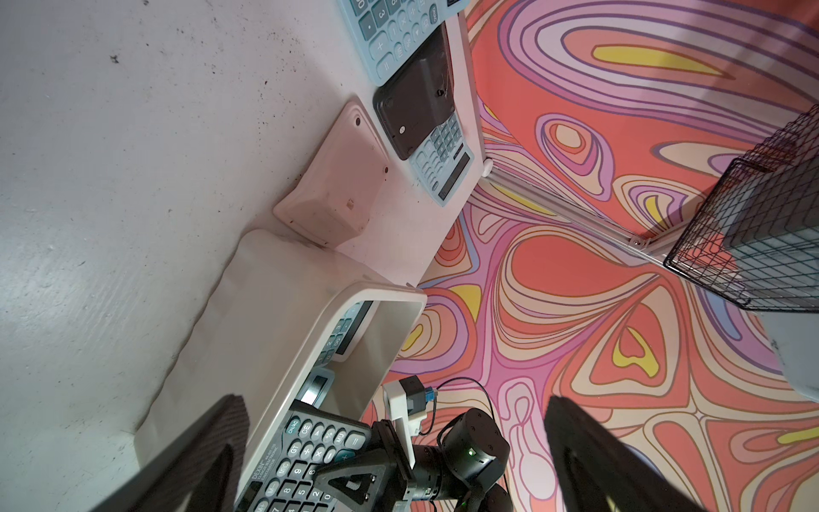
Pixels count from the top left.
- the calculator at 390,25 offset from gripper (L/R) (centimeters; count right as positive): -2
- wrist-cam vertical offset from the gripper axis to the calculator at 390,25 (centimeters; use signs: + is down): -15
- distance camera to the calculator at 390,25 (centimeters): 28
